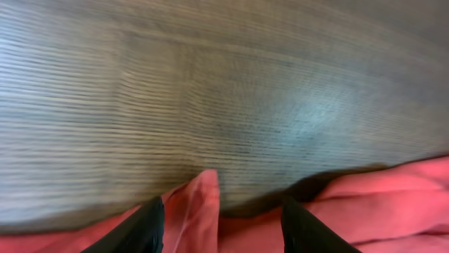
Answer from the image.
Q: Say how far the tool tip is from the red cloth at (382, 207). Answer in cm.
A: 15.2
